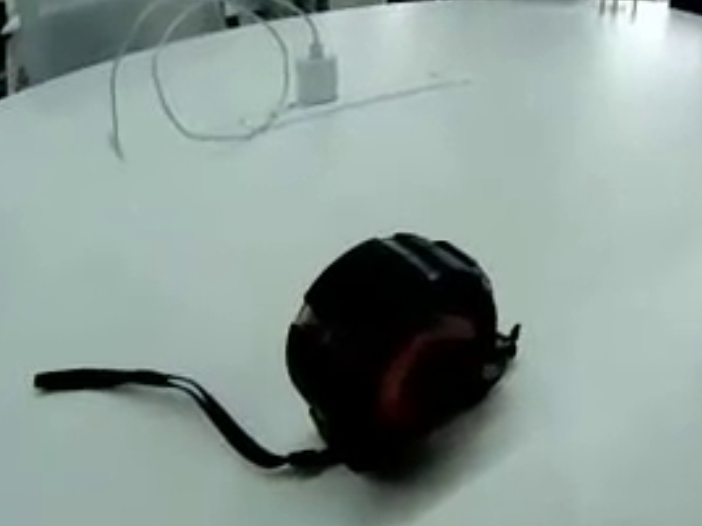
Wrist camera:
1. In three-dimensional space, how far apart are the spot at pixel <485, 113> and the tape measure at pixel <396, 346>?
That's roughly 17.7 inches.
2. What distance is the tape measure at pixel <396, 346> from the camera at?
The tape measure at pixel <396, 346> sits about 7.4 inches away.
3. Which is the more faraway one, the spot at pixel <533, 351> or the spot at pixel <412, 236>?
That's the spot at pixel <533, 351>.
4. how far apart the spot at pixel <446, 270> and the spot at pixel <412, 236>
Around 1.0 inches, point to point.
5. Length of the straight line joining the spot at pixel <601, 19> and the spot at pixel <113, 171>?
About 46.8 inches.
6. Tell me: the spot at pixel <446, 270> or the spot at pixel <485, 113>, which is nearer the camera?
The spot at pixel <446, 270> is closer to the camera.
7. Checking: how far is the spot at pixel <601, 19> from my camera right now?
Depth: 46.6 inches.
